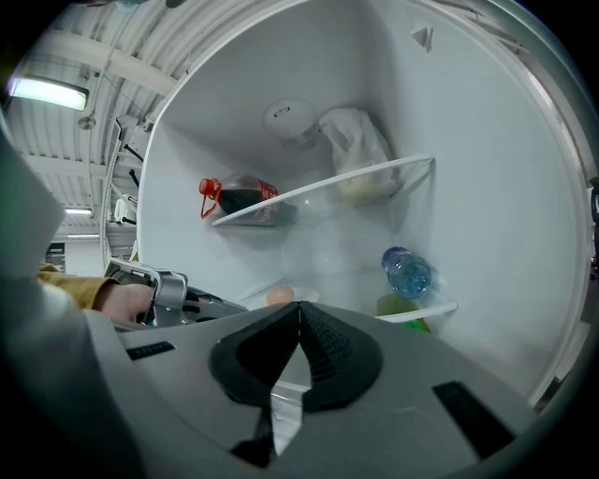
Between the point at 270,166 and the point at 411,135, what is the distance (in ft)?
1.31

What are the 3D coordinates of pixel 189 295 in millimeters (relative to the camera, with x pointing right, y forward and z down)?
(-135, 140, 70)

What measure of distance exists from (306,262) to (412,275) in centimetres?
34.1

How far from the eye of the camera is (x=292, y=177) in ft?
1.60

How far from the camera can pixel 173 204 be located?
204 mm

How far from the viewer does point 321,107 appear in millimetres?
239

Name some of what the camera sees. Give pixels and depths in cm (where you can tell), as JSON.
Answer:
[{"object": "red cap", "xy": [207, 185], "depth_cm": 20.9}, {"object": "white bag", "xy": [360, 154], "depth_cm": 24.9}, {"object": "egg", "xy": [279, 296]}]

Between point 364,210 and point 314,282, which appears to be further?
point 314,282

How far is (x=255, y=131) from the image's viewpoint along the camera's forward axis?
282mm

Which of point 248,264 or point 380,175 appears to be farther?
point 248,264

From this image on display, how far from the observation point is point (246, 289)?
338mm

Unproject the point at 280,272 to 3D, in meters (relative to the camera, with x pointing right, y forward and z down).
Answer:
(-0.071, 0.487, 0.122)

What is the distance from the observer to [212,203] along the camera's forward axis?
27.8cm

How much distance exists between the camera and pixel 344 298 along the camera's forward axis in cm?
44.1

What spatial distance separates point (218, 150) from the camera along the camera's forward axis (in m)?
0.30

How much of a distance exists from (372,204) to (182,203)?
47.9 cm

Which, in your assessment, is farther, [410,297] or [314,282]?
[314,282]

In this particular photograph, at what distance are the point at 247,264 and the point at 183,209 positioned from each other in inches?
7.93
